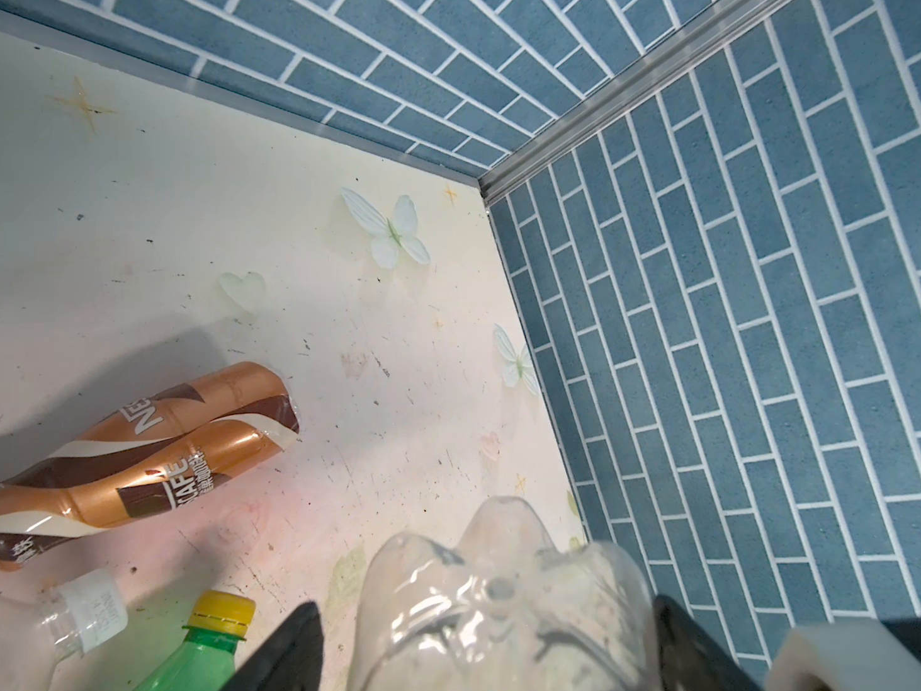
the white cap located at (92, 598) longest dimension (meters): 0.029
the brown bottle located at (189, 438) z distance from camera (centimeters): 22.2
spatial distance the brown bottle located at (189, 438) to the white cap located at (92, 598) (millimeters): 74
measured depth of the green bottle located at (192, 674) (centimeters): 21.2
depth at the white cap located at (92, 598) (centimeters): 19.1
